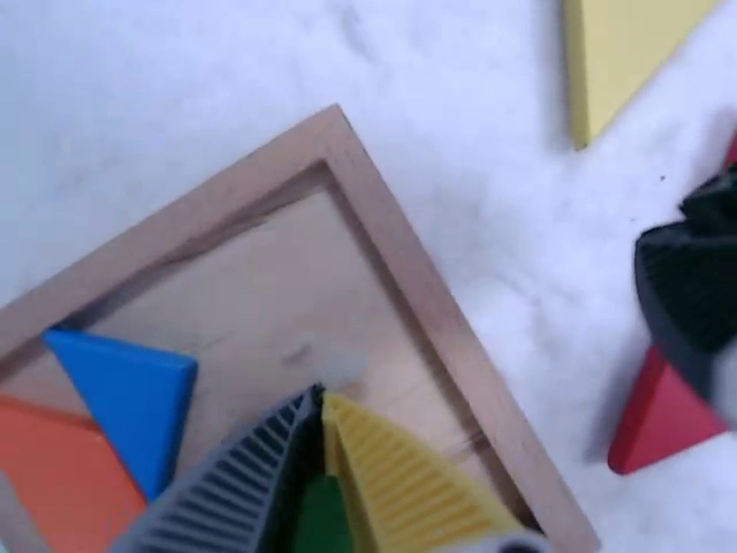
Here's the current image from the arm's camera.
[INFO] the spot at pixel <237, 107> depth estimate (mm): 130
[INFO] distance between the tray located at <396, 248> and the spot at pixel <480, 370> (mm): 37
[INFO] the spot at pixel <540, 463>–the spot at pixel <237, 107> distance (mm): 117
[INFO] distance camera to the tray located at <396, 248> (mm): 129
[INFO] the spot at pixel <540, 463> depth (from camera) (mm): 132
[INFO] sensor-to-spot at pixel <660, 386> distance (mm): 127
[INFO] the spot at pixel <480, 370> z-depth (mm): 131
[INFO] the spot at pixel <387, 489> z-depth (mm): 91
